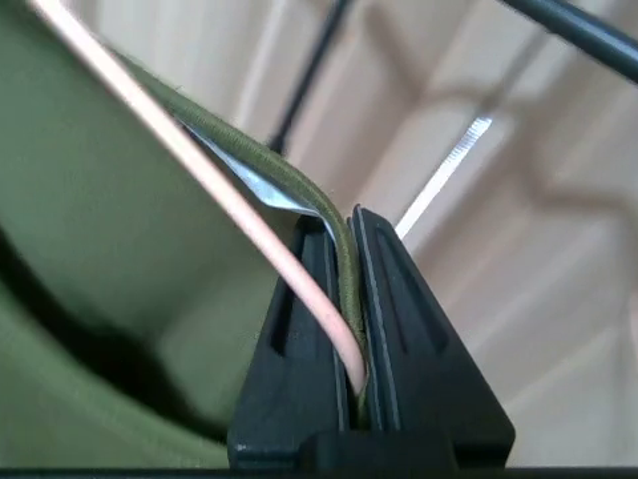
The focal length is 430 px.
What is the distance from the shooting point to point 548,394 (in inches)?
23.49

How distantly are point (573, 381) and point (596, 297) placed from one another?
13.5 cm

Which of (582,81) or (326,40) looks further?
(326,40)

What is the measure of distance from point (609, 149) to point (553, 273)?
0.156 metres

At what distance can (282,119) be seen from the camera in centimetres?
71.9

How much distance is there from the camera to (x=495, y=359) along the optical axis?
24.40 inches

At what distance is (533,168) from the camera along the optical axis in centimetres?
50.2

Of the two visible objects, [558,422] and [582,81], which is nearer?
[582,81]

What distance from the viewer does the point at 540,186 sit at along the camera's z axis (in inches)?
19.87

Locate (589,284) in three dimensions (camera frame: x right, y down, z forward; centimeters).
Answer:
(31.6, 5.2, 50.6)

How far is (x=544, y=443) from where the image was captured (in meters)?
0.631

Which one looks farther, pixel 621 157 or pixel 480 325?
pixel 480 325

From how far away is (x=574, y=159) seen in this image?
0.472m

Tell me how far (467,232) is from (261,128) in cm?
38.6

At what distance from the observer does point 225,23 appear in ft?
2.340

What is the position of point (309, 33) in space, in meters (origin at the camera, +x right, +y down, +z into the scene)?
(-0.014, -0.297, 0.622)

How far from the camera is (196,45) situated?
2.484ft

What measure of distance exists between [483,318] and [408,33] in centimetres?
38.8

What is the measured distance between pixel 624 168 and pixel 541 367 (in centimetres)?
28.1

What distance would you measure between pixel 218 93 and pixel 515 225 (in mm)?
546

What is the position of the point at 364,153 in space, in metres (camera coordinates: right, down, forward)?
(0.065, -0.122, 0.615)
